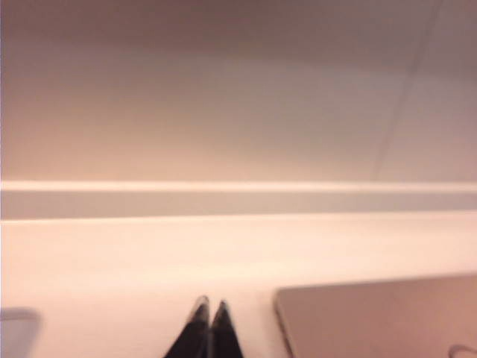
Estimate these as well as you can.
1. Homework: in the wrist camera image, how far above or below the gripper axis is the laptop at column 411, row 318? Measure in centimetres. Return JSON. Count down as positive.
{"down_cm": 22.5}
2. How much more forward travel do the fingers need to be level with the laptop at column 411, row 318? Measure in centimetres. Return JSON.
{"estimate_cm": 18.2}
